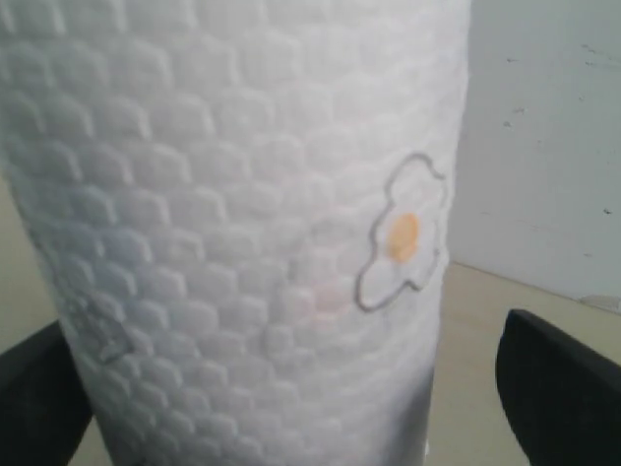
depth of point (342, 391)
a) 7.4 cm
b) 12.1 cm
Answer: a) 7.4 cm
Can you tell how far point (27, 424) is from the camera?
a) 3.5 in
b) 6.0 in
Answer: a) 3.5 in
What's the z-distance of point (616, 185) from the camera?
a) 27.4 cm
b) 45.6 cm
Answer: a) 27.4 cm
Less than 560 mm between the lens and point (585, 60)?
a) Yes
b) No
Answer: a) Yes
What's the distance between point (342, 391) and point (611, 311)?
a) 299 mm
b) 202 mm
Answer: a) 299 mm
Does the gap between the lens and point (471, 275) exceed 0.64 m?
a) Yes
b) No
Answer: b) No
